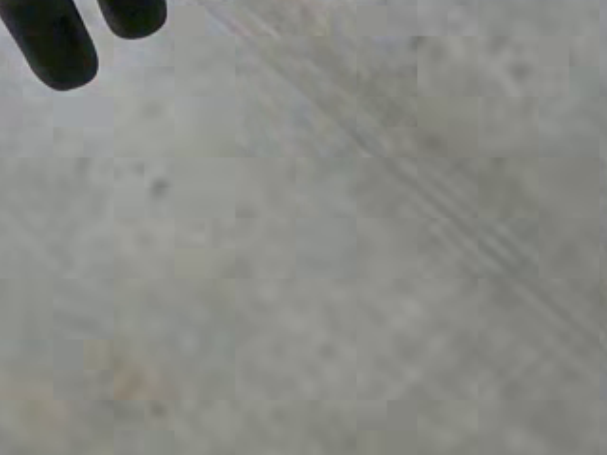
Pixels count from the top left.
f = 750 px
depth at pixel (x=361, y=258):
52.6 cm
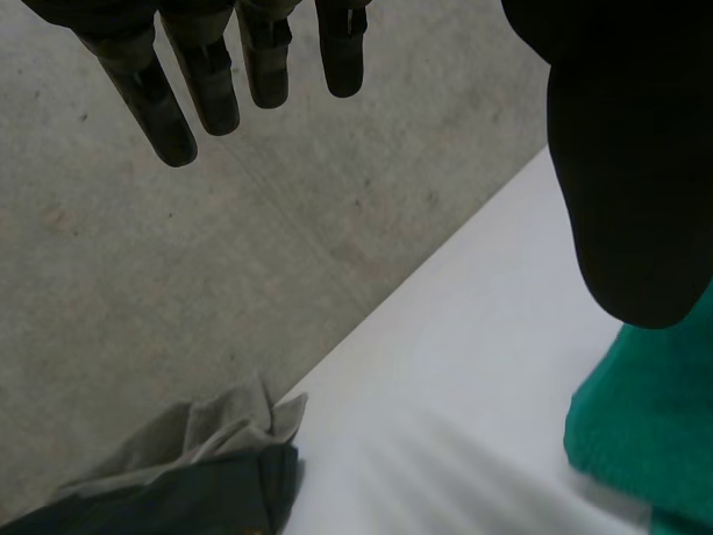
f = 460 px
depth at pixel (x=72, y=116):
61.4 cm
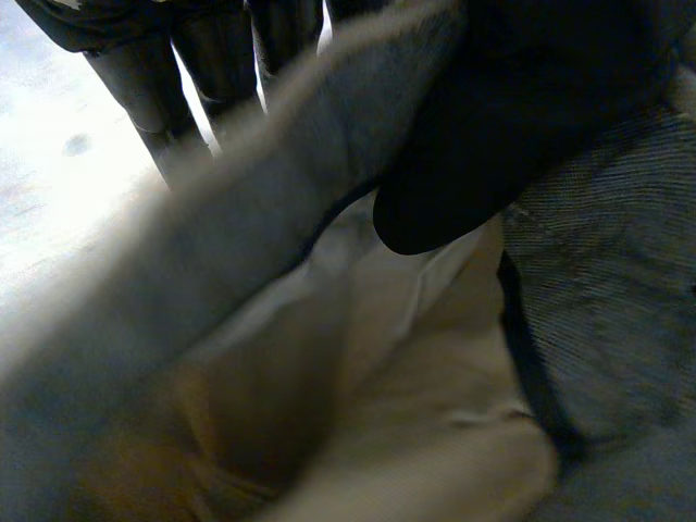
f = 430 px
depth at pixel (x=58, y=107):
73.1 cm
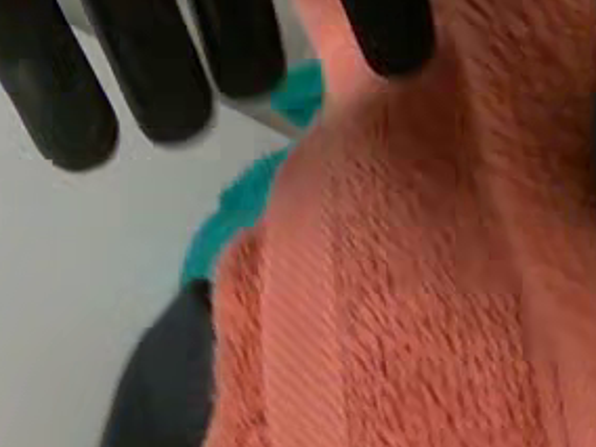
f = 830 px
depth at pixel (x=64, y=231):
45.6 cm
